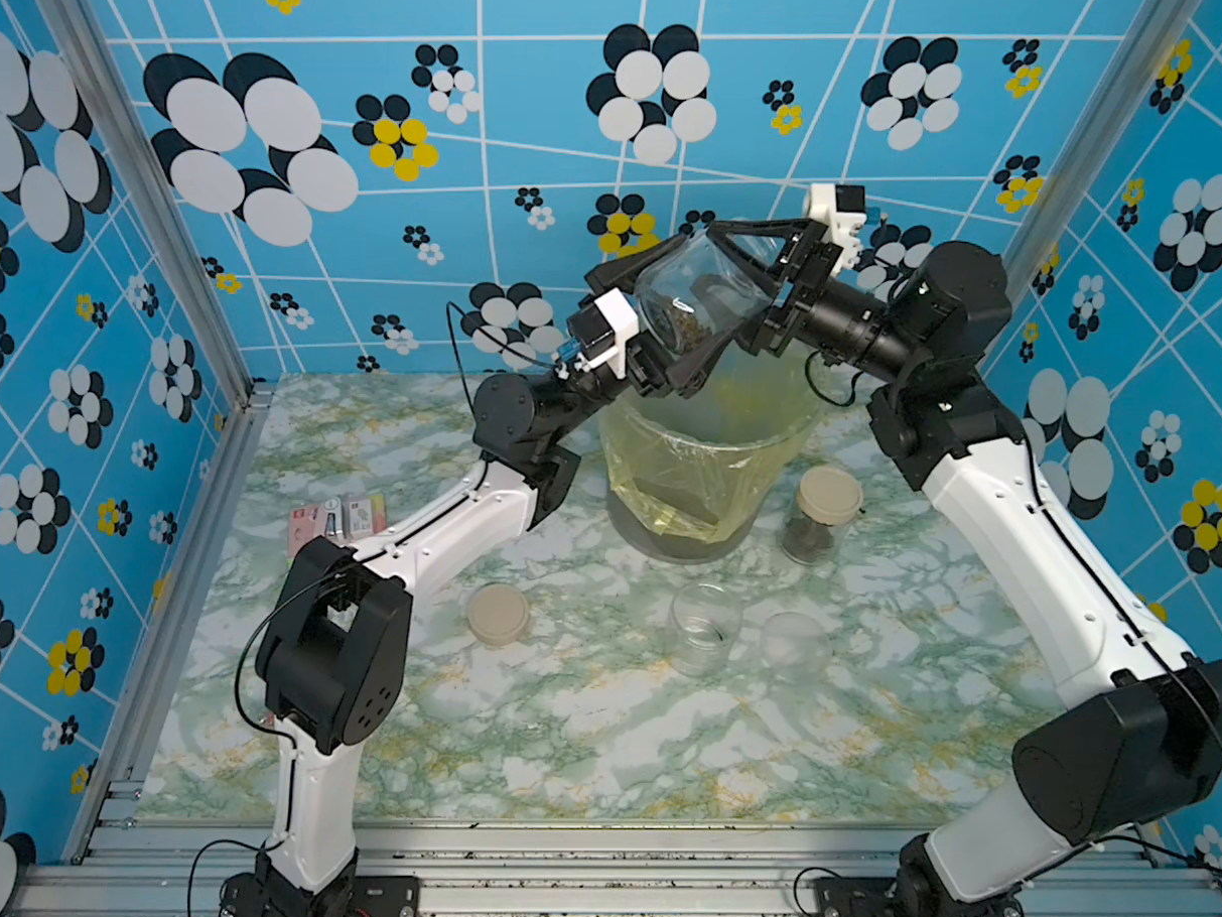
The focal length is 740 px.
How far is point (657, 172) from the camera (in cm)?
97.9
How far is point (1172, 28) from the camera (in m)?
0.805
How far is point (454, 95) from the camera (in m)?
0.908
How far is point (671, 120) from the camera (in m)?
0.930
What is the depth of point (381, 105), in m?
0.917
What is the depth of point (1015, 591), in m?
0.501
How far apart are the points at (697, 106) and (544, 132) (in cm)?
19.3
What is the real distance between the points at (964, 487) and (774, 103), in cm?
60.4
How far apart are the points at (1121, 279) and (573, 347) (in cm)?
77.3
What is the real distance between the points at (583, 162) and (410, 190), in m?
0.235
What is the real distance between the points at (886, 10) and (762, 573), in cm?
68.9
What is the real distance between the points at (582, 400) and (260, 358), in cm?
77.6
